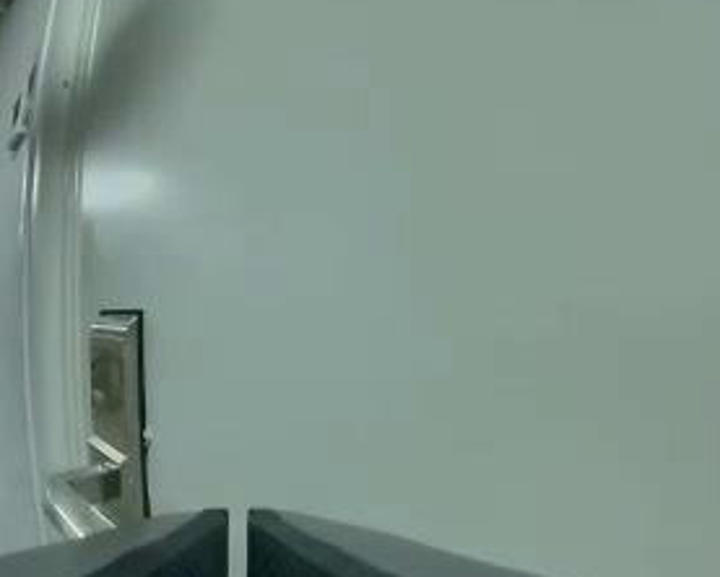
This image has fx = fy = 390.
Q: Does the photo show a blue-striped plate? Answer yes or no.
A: no
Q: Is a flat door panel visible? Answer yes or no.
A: yes
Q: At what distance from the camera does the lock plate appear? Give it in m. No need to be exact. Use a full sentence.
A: From where the picture was taken, the lock plate is about 0.22 m away.
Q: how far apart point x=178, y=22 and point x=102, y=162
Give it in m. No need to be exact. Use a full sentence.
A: The segment joining point x=178, y=22 and point x=102, y=162 has a length of 0.13 m.
